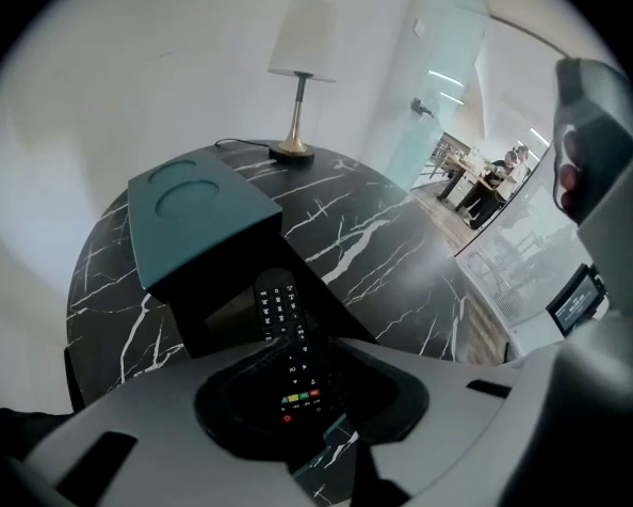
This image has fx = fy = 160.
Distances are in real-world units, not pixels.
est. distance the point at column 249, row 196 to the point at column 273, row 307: 12.2 cm
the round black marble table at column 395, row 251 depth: 26.1 cm
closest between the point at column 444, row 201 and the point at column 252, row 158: The point at column 252, row 158
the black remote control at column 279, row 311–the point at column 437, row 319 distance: 22.8 cm
